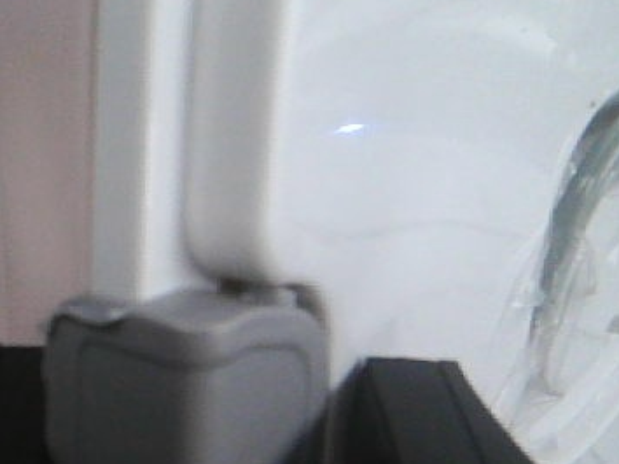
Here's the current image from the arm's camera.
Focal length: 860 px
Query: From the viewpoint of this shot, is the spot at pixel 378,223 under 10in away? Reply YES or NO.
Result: YES.
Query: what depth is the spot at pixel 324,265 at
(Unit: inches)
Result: 4.3in.
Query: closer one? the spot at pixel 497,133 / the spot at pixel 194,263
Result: The spot at pixel 194,263.
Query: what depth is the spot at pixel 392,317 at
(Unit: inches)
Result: 4.6in.
